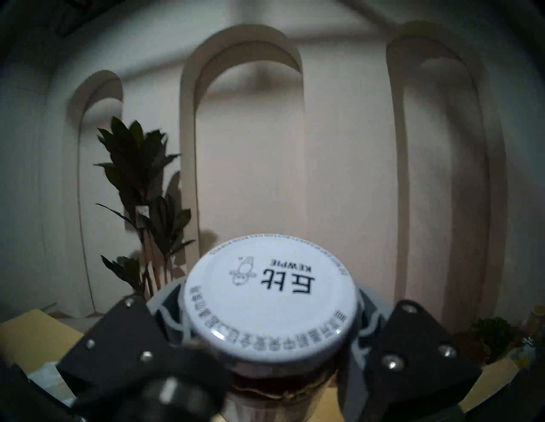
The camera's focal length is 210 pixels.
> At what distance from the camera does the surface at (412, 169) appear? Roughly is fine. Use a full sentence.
As far as I can tell, the surface at (412, 169) is 1.2 metres from the camera.
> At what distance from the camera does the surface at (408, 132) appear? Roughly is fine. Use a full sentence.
As far as I can tell, the surface at (408, 132) is 1.2 metres from the camera.
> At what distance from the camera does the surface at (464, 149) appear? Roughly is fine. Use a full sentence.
As far as I can tell, the surface at (464, 149) is 1.2 metres from the camera.
